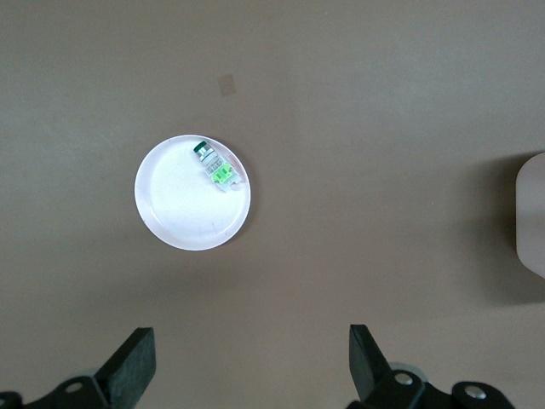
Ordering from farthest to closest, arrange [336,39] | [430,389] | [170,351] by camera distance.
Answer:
[170,351], [336,39], [430,389]

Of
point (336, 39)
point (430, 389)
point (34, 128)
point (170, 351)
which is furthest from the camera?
point (170, 351)

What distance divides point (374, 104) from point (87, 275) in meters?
0.560

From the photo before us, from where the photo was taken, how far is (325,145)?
0.522 m

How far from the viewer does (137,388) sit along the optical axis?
0.131 metres

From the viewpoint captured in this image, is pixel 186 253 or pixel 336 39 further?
pixel 186 253

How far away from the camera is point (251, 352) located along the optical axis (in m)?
0.589

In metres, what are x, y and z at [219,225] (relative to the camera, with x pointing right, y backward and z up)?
(-0.093, -0.547, -0.029)

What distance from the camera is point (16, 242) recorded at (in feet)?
1.851

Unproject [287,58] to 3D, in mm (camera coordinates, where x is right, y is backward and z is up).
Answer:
(18, -501, 228)

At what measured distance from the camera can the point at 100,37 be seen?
1.652ft

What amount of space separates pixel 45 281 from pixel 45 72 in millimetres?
350

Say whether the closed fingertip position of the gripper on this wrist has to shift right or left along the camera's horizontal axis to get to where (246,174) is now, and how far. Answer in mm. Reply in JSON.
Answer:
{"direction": "left", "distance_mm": 36}

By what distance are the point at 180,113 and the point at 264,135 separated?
0.450ft

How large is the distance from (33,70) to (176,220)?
1.060 feet

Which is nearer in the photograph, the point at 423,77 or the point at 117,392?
the point at 117,392

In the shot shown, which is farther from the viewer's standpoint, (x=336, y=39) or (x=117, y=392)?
(x=336, y=39)

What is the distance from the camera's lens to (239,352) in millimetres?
590

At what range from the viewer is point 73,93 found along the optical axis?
20.44 inches

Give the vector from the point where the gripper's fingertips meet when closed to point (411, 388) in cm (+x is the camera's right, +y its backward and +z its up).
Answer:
(5.2, 6.5, 0.7)

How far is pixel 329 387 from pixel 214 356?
0.711ft

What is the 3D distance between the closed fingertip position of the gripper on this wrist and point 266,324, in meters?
0.438

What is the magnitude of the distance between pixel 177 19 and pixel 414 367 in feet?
2.302

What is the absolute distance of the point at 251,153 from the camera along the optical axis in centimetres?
52.7

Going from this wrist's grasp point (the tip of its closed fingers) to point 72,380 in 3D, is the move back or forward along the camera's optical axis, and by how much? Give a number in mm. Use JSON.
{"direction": "back", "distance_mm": 60}

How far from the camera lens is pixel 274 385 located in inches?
23.63

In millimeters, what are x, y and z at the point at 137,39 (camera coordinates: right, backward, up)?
(-212, -503, 259)
